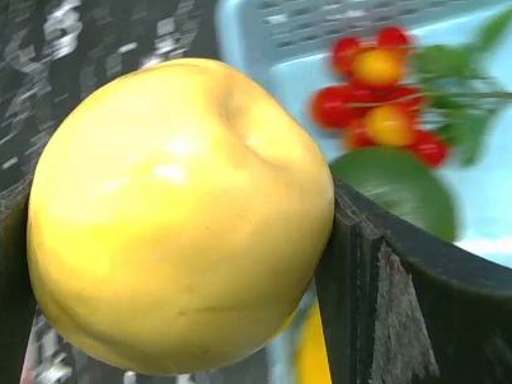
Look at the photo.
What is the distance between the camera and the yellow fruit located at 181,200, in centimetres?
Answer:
9 cm.
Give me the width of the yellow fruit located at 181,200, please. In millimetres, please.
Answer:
66 mm.
